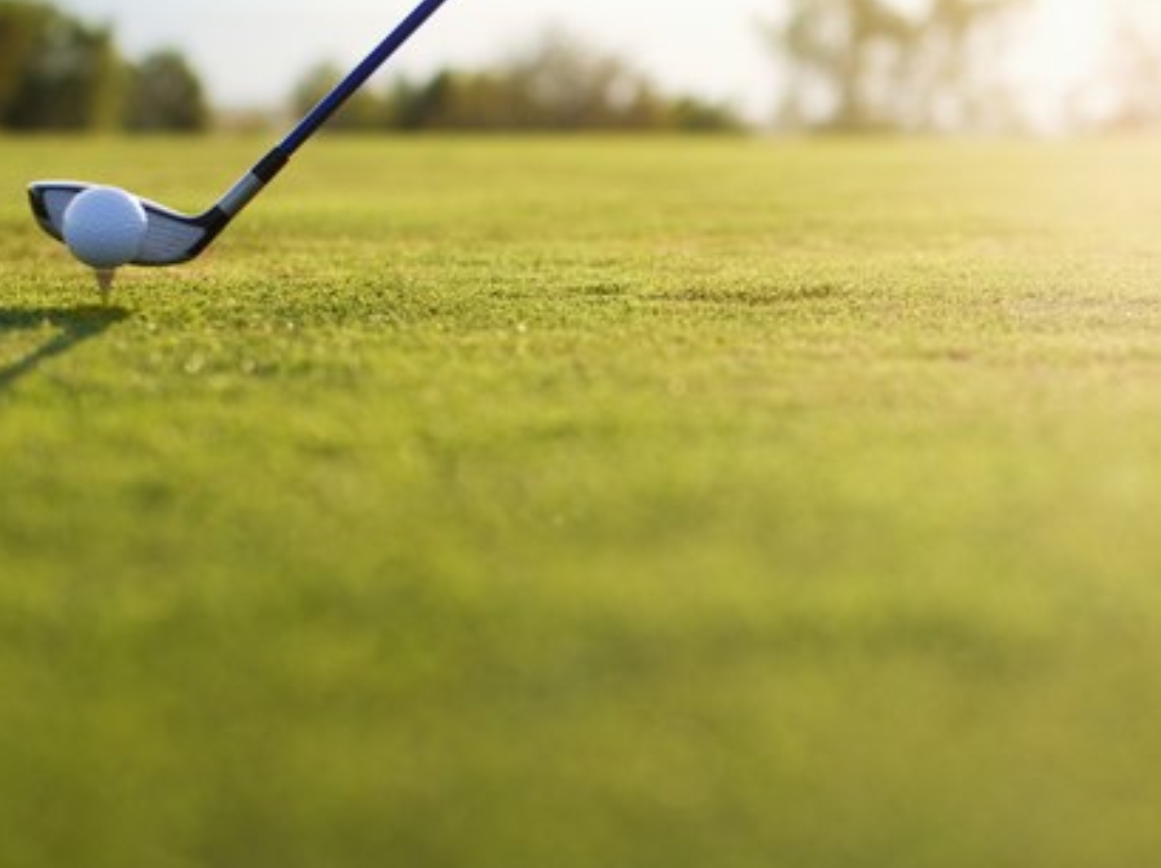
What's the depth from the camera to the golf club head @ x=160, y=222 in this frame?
1.39 m

